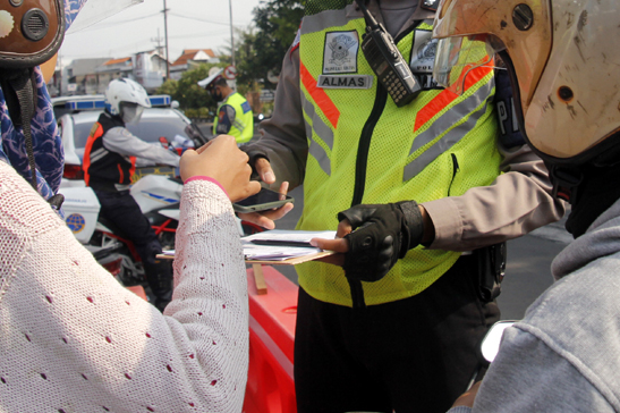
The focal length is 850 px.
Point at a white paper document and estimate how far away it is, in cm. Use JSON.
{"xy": [281, 244], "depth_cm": 121.1}
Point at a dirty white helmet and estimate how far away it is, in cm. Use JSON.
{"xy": [609, 11], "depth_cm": 88.7}
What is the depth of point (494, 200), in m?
1.314
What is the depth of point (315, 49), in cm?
152.7
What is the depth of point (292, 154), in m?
1.626
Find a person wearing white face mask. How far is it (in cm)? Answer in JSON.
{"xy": [388, 148], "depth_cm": 137.1}
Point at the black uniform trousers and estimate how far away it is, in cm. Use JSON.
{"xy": [392, 351], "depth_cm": 134.0}
